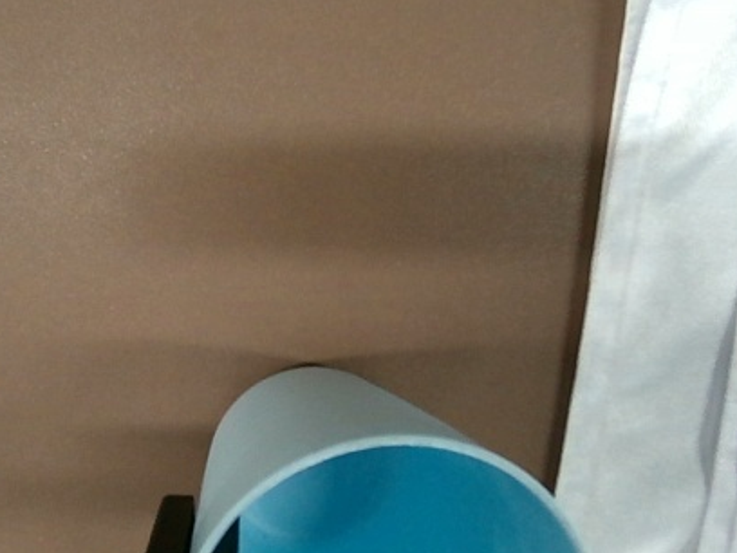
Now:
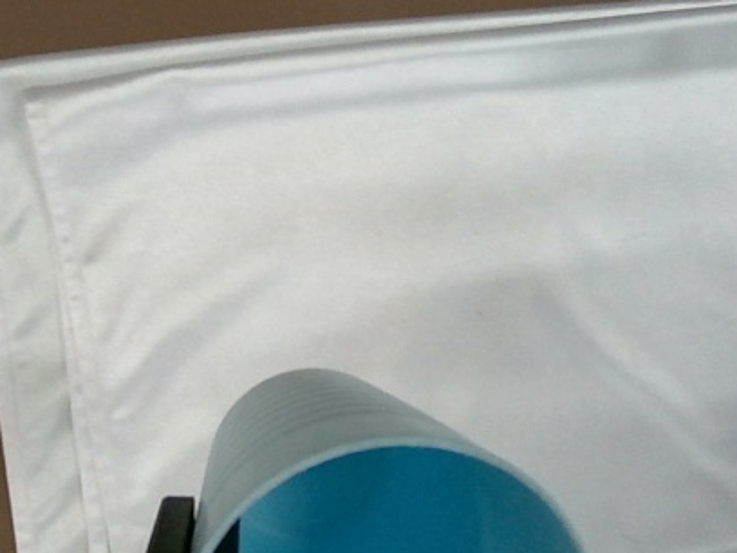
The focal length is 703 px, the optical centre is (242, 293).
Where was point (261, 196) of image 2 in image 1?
out of view
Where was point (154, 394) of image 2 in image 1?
out of view
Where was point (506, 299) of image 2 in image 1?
out of view
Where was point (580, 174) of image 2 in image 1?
out of view
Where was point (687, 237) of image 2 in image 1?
out of view
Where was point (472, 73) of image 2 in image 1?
out of view
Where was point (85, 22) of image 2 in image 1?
out of view
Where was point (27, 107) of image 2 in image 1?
out of view
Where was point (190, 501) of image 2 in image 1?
on the gripper
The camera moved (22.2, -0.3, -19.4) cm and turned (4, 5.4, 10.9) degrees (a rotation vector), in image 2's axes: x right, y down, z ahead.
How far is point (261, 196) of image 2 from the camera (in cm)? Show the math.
Match in image 1: out of view, so can't triangulate
Estimated depth: about 40.3 cm
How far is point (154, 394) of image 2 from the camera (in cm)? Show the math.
Match in image 1: out of view, so can't triangulate
Estimated depth: about 40.8 cm
